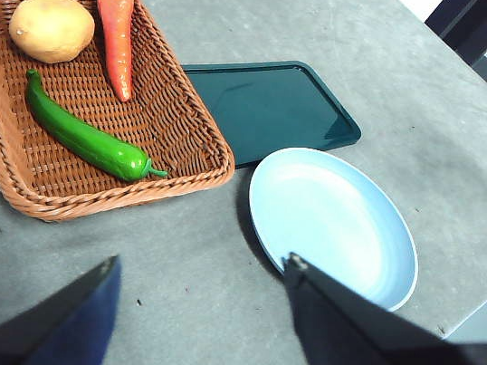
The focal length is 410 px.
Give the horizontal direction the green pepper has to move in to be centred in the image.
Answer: right
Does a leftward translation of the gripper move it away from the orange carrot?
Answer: no
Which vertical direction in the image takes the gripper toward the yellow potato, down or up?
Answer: up
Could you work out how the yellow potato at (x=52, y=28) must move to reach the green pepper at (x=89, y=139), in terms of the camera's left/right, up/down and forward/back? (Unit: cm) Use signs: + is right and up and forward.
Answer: (+4.3, -10.8, -3.4)
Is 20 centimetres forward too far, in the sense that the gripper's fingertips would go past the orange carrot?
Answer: no
